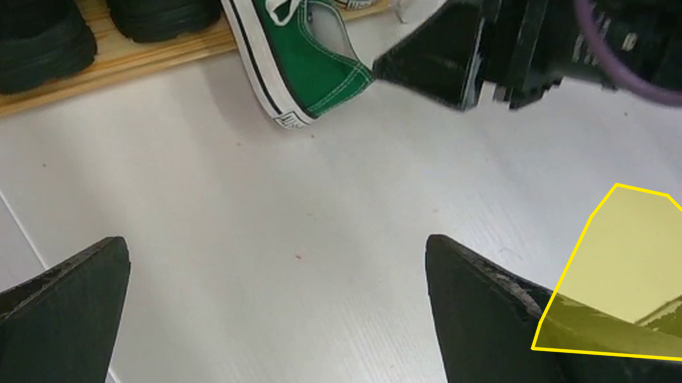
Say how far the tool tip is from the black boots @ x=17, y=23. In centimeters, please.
About 29.2 centimetres.
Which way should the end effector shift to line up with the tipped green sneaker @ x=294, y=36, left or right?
Right.
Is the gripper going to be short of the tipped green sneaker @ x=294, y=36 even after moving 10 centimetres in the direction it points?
Yes.
